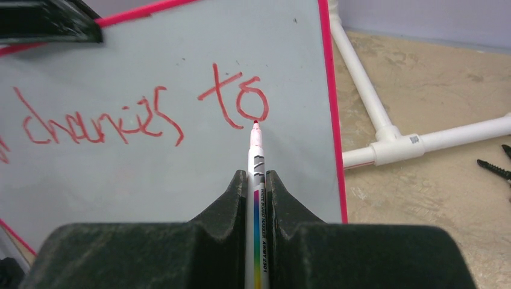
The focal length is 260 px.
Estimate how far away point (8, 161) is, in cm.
26.7
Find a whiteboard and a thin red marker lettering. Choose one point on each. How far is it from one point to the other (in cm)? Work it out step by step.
Whiteboard: pixel (125, 142), depth ≈ 24.0 cm
Thin red marker lettering: pixel (245, 88), depth ≈ 20.0 cm
Offset across the image ≈ 12.1 cm
Depth offset = 24.0 - 20.0 = 4.0 cm
Straight-line distance = sqrt(offset across the image^2 + depth offset^2) = sqrt(12.1^2 + 4.0^2) = 12.7 cm
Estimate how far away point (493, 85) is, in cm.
41.4
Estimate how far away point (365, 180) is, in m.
0.378
